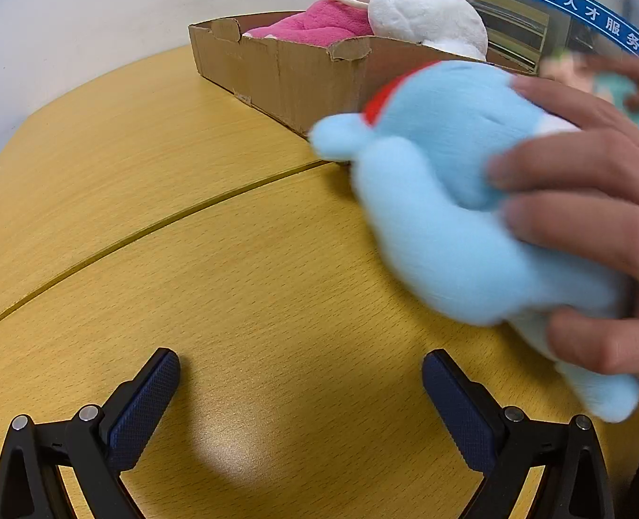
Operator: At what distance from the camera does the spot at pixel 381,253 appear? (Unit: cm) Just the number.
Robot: 14.2
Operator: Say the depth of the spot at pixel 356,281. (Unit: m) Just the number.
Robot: 0.131
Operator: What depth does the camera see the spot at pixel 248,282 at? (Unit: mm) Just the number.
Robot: 128
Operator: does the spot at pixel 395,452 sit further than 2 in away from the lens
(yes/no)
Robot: Yes.
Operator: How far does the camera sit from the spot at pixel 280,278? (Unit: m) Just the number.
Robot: 0.130
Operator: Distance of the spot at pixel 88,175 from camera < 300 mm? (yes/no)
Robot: Yes.
